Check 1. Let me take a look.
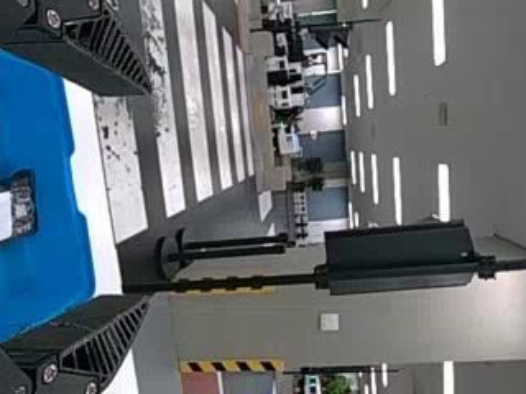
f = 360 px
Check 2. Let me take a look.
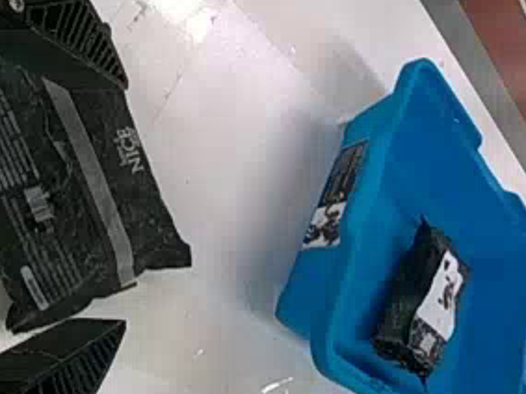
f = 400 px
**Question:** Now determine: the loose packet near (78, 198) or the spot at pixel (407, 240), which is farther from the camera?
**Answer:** the spot at pixel (407, 240)

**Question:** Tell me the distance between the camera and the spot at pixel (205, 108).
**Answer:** 26 centimetres

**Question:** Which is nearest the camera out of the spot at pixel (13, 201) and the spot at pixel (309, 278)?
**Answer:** the spot at pixel (13, 201)

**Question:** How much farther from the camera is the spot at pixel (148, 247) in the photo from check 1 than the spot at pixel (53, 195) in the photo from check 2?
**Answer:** 226 centimetres

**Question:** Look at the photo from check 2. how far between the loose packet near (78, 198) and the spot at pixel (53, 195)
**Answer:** 1 centimetre

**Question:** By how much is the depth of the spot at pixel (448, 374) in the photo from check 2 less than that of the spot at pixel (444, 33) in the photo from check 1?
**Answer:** 346 centimetres

